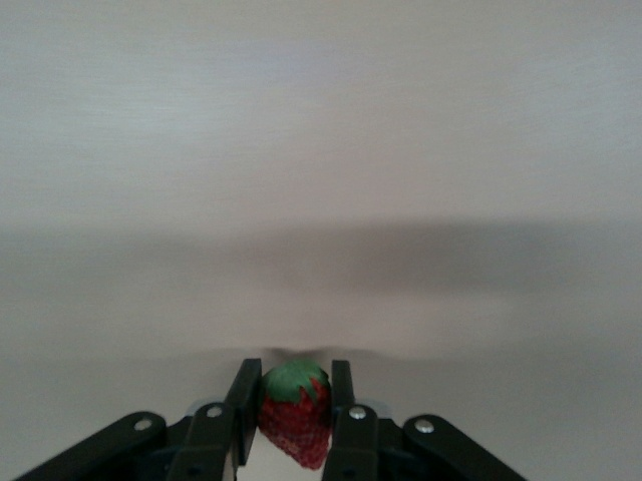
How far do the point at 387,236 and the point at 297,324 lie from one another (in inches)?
2.17

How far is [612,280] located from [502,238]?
0.05 meters

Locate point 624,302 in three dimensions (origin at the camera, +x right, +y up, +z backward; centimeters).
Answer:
(13.0, -2.6, -16.6)

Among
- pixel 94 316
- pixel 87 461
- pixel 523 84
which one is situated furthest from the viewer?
pixel 94 316

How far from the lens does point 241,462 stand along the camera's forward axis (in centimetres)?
12.5

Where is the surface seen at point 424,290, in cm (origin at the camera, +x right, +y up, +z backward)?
(4.4, -2.1, -16.8)

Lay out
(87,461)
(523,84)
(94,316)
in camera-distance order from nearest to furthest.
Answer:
1. (87,461)
2. (523,84)
3. (94,316)

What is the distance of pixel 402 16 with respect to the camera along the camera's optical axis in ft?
0.49

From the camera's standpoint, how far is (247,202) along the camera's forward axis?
164mm

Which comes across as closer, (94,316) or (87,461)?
(87,461)

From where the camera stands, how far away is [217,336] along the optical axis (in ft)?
0.57

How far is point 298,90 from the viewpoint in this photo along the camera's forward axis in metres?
0.16

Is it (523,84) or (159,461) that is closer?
(159,461)

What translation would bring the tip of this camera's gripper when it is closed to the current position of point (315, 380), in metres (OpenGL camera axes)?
(0.008, 0.007, 0.016)

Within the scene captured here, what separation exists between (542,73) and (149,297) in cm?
18.8

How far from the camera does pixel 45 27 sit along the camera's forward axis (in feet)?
0.51

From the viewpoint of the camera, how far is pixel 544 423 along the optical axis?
176mm

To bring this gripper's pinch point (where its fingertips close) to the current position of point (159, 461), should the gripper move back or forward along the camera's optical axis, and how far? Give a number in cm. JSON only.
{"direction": "back", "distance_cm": 5.9}

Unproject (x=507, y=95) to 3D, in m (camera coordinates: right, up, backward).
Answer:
(0.073, 0.059, -0.154)

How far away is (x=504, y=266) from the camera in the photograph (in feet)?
0.54

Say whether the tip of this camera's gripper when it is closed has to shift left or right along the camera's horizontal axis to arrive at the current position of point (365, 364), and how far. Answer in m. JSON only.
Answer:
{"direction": "right", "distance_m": 0.030}

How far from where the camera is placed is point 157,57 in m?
0.15

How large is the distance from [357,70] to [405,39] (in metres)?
0.02

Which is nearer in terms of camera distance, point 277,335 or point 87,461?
point 87,461

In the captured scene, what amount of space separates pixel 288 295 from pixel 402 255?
52 mm

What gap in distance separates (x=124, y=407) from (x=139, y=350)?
1.20 inches

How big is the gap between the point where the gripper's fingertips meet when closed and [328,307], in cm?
3.4
